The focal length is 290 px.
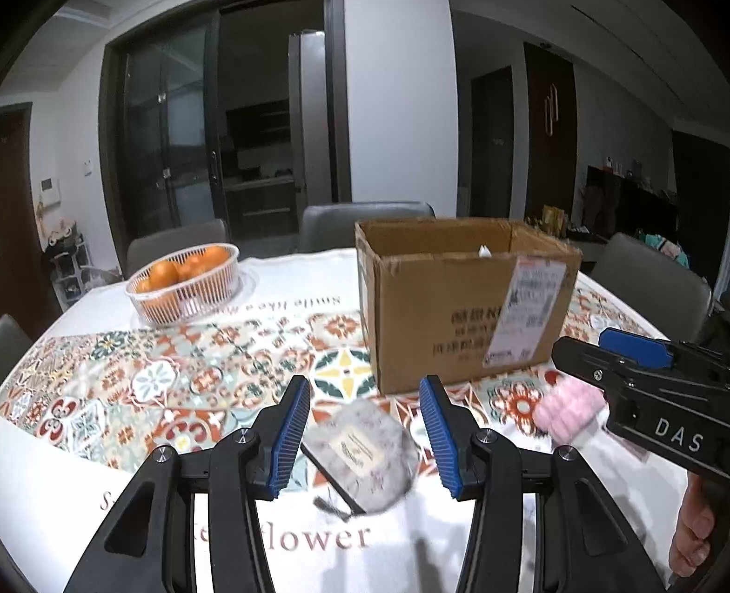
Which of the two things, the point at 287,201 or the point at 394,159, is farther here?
the point at 287,201

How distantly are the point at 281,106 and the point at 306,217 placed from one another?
3.008 metres

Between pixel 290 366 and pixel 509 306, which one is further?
pixel 290 366

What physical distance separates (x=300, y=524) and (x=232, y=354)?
255 mm

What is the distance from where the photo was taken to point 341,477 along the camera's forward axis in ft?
0.654

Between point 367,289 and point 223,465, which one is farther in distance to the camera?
point 367,289

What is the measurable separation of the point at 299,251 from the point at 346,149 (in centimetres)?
86.2

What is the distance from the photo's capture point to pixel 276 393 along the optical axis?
29.9cm

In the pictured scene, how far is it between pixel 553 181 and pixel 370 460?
298.5cm

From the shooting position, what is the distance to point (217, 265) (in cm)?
52.3

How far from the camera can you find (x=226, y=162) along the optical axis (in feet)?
10.079

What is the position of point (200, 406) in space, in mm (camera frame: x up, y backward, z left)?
(-125, -274, 191)

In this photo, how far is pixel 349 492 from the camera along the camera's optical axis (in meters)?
0.188

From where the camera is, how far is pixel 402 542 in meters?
0.152

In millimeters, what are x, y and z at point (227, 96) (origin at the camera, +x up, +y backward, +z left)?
(2466, -2563, 1666)

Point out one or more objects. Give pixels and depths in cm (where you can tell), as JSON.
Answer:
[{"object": "open cardboard box", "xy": [466, 314], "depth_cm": 25.3}, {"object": "table", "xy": [52, 496]}, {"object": "grey fabric pouch", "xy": [364, 454], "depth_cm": 21.0}]

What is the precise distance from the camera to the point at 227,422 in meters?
0.258

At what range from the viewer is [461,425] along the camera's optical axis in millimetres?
83
